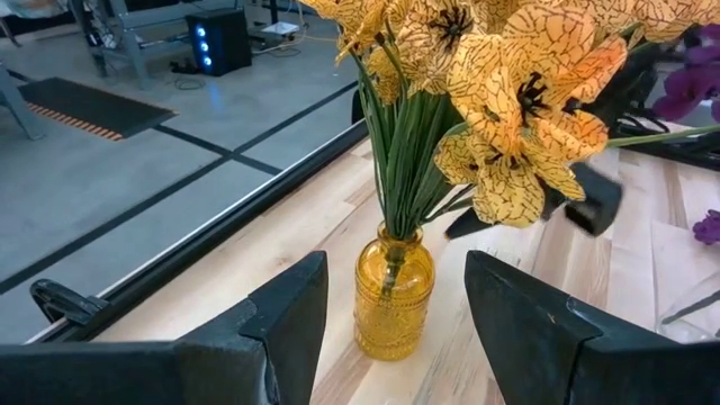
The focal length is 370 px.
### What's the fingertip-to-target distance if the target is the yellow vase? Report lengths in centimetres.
16.6

